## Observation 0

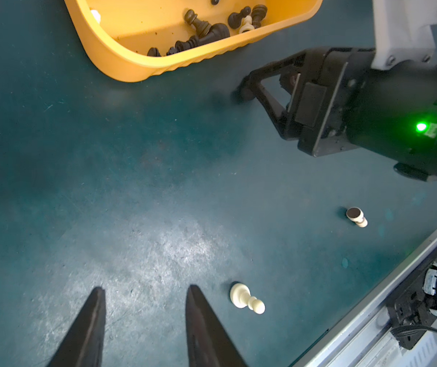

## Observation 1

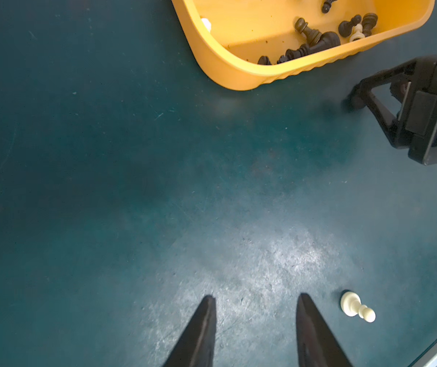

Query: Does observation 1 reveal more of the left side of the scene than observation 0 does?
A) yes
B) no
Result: A)
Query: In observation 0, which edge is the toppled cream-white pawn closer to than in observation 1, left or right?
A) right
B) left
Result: B)
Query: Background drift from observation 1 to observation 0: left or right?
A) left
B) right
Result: A)
